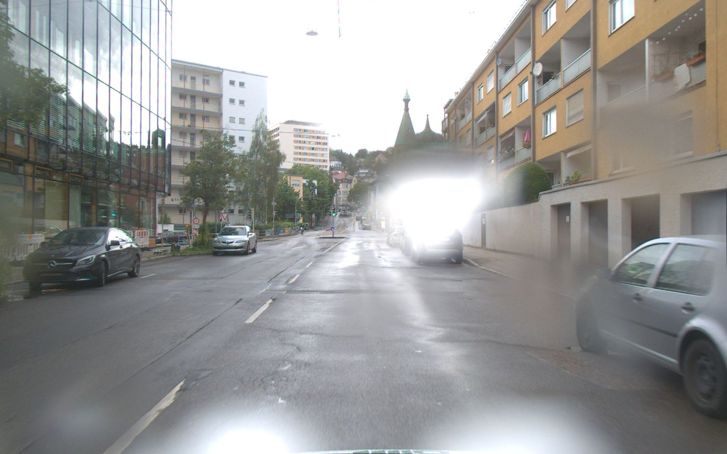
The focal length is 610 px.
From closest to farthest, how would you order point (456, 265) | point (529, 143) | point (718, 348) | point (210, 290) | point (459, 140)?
point (718, 348)
point (210, 290)
point (456, 265)
point (529, 143)
point (459, 140)

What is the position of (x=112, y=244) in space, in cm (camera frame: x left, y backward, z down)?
(674, -1604, 53)

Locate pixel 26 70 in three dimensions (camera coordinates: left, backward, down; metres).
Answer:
(6.48, -11.55, -2.76)

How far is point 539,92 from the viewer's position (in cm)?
3629

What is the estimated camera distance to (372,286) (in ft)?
50.4

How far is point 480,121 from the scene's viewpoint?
1911 inches

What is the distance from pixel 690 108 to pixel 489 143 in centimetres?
2914

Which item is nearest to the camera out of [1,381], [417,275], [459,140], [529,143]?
[1,381]

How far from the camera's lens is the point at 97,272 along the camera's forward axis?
14.9 metres

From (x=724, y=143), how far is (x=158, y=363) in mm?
16887

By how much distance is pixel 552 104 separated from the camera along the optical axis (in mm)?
33297

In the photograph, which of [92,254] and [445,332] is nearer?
[445,332]

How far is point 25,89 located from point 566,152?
2632 cm

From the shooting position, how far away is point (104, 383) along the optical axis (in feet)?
20.2

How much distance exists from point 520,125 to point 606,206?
22.6 metres

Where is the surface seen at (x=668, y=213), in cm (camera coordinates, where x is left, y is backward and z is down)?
(-728, -1488, -23)

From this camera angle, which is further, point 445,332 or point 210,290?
point 210,290

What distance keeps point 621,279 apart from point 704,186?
26.2 ft

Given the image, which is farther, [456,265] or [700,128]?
[456,265]

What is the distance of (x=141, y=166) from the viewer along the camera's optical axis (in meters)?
31.2

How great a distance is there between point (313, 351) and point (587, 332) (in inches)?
137

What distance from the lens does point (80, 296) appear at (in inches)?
543

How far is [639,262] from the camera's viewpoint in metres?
6.66
